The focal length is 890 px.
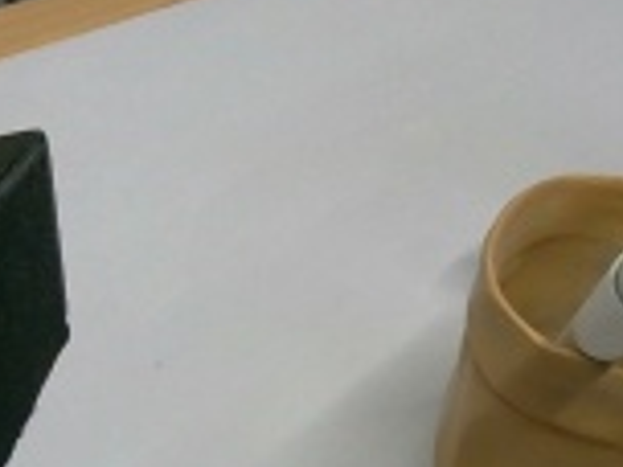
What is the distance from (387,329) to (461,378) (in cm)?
8.5

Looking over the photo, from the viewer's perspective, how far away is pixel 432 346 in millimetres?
290

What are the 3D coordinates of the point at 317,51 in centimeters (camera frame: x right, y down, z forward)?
(0.3, -9.3, 45.6)

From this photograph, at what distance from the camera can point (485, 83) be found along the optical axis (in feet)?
1.426

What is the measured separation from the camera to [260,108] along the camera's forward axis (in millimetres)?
407

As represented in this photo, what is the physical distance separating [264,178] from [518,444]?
0.193m

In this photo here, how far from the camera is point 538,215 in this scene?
231 mm

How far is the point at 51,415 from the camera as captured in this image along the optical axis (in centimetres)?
26.1

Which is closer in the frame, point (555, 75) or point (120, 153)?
point (120, 153)

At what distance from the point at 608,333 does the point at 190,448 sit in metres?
0.136

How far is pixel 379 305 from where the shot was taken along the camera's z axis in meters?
0.306

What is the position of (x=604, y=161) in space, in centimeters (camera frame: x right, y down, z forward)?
(12.7, -3.1, 38.4)

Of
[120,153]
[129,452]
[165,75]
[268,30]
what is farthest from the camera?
[268,30]

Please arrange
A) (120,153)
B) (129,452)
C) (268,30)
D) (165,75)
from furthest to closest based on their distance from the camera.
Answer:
(268,30) > (165,75) > (120,153) > (129,452)

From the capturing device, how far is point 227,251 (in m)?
0.326

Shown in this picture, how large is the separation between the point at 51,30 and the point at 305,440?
328mm

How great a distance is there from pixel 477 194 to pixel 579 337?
7.70 inches

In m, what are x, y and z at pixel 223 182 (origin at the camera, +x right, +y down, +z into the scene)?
(-0.035, -0.021, 0.360)

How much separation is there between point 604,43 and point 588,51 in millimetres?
17

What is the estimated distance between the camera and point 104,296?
0.303 metres

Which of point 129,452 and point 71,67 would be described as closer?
point 129,452

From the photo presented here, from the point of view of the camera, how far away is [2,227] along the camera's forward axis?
0.298 feet
